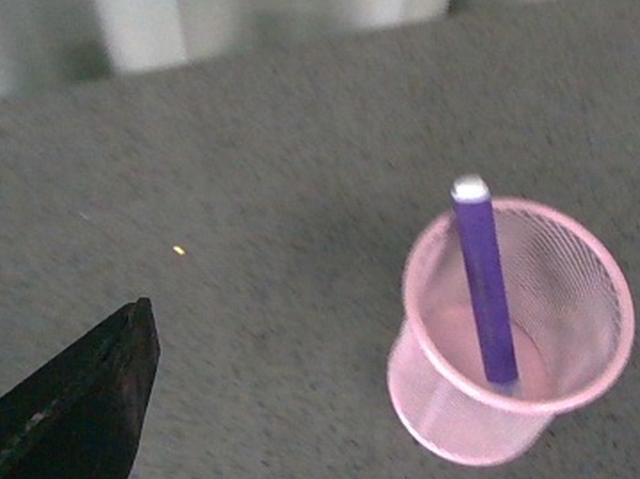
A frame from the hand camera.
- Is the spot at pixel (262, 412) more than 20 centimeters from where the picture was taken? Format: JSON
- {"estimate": true}
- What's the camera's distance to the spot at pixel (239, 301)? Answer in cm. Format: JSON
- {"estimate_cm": 38.4}
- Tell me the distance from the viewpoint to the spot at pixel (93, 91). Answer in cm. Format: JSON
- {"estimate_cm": 46.5}
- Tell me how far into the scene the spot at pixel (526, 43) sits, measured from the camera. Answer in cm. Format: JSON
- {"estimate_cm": 50.0}
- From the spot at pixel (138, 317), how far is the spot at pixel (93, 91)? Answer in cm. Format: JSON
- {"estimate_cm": 40.2}
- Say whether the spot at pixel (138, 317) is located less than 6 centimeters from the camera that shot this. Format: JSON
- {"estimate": false}
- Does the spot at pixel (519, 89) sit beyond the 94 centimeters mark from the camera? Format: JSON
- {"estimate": false}
